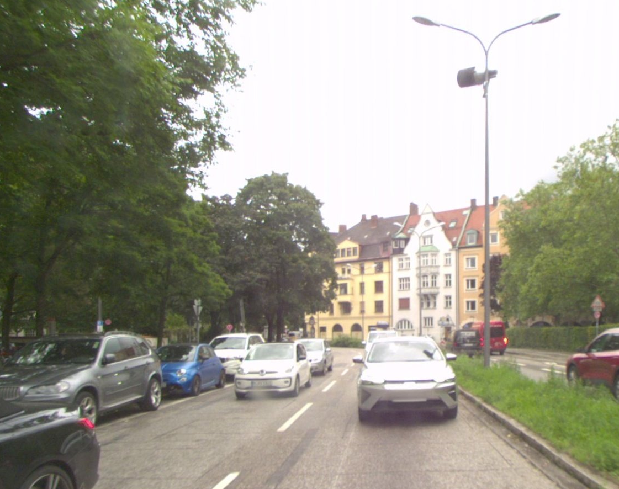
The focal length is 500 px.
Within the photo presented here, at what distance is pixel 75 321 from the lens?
5019 centimetres

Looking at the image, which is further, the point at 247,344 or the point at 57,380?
the point at 247,344

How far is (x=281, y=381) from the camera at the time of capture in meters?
12.5

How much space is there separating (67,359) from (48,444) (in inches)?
288

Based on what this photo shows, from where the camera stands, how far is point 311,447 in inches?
289

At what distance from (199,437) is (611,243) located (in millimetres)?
29903

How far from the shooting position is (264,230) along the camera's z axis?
45.0 metres

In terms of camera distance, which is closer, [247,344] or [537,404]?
[537,404]

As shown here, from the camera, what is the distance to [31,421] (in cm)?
464

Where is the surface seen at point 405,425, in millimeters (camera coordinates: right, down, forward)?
(1740, 3227, 8492)

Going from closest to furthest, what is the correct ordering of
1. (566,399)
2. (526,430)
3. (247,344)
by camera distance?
(526,430)
(566,399)
(247,344)

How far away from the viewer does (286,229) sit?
45.6m

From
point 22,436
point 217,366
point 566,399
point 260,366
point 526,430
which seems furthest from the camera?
point 217,366

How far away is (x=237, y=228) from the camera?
4235 centimetres

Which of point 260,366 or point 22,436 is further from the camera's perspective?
point 260,366

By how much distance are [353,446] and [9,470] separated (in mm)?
4866

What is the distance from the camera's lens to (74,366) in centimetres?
954

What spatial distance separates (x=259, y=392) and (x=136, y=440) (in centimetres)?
424

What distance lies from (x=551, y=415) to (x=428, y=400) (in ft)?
6.63

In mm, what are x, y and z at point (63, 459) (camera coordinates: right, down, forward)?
(-1906, 1694, 4013)

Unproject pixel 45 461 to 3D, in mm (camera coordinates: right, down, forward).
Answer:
(-1953, 1632, 3839)

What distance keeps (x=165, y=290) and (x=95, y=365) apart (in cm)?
1752

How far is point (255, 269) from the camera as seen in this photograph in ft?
140
